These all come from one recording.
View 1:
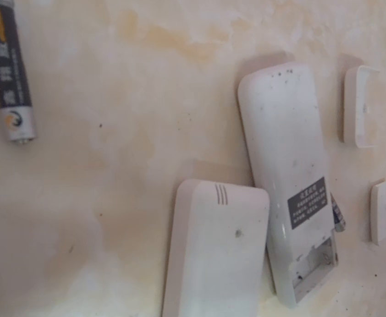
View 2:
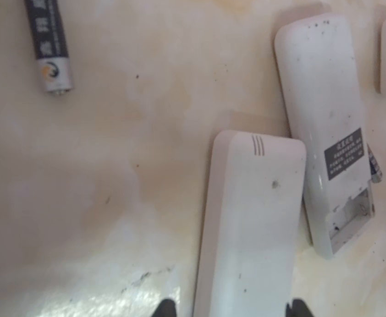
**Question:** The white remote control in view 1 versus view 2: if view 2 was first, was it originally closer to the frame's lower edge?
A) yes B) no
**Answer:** B

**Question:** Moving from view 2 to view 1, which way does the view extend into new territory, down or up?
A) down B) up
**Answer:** B

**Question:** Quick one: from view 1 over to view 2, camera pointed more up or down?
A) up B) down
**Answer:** B

